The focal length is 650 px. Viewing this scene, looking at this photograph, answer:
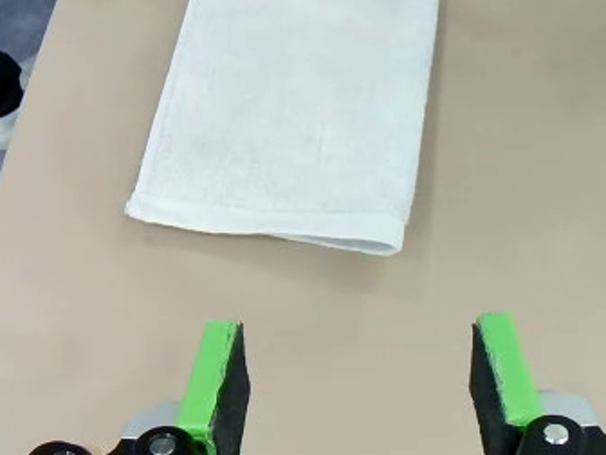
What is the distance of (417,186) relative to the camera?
0.416m

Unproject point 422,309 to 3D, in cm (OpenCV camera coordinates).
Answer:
(7.3, 5.1, 39.4)

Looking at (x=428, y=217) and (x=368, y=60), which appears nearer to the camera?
(x=428, y=217)

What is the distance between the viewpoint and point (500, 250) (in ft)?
1.325

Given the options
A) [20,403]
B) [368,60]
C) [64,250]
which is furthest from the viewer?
[368,60]

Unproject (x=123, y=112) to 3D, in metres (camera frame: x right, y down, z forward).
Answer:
(-0.124, -0.077, 0.433)

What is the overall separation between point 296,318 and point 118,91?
0.653 feet

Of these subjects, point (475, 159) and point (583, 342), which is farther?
point (475, 159)

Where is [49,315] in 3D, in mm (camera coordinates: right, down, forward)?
(-162, 57, 395)

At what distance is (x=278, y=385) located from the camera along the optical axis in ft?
1.256

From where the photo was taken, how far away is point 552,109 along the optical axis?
0.431 metres

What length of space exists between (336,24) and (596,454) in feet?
1.299

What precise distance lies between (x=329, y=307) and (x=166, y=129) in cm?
15.9

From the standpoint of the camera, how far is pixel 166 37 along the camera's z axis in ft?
1.473

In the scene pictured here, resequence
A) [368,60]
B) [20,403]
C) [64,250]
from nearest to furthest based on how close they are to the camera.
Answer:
[20,403] → [64,250] → [368,60]

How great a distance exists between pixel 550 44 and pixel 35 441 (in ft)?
1.472

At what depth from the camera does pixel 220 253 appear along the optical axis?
15.93 inches

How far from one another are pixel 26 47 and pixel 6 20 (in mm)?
114

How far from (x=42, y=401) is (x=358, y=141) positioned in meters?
0.264

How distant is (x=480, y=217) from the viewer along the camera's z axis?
41.0 centimetres

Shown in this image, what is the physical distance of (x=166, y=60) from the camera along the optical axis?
0.443 m

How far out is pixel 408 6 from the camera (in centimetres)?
45.3
